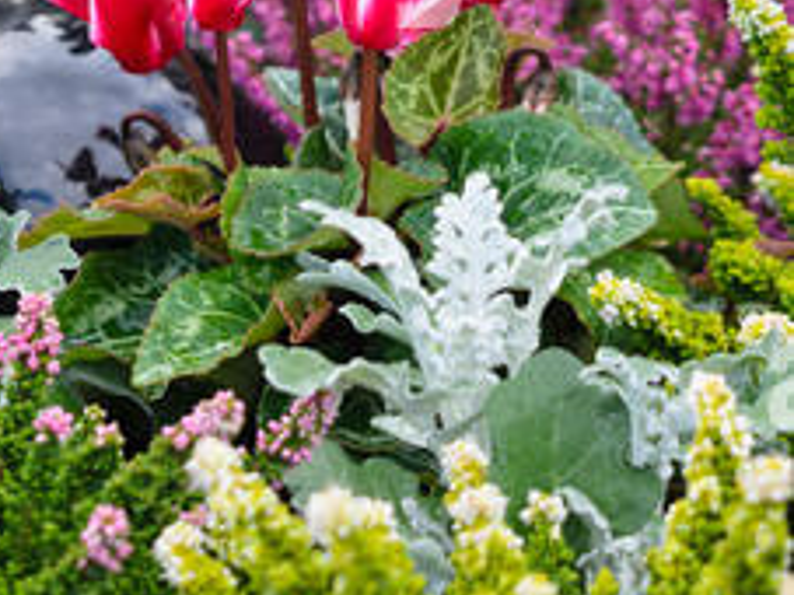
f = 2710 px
Query: Determine the length of the green leaf @ (x=543, y=180). (Unit: millimetres) Just the number.
Result: 64
Query: Hey, how wide's the red flower stem @ (x=369, y=117) (millimetres)? Just the number.
Result: 4
